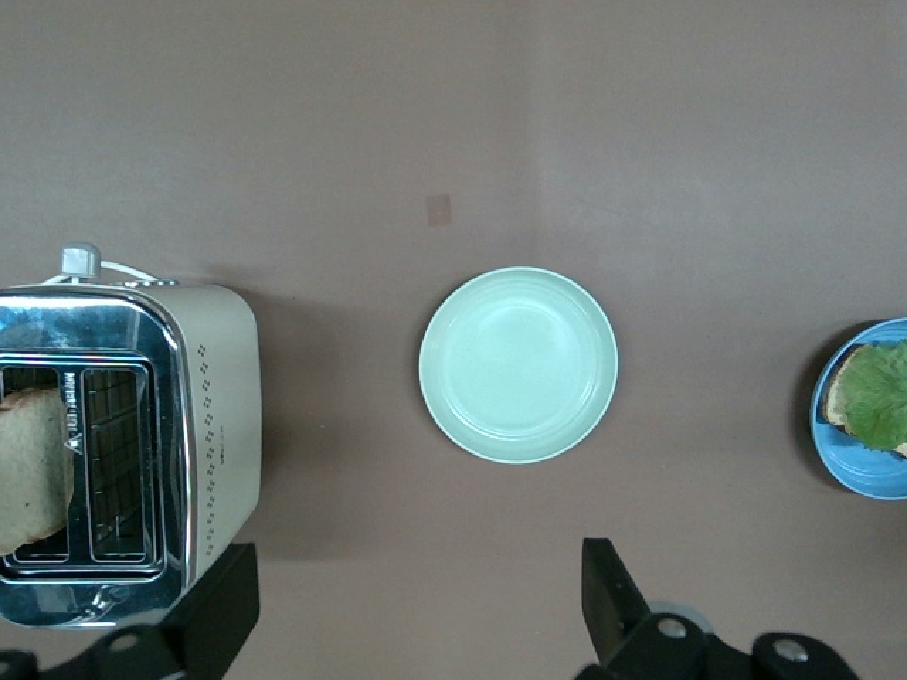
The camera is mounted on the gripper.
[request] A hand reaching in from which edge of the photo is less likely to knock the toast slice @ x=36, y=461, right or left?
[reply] Right
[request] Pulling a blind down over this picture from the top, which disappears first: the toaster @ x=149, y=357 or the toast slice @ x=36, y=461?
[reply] The toaster
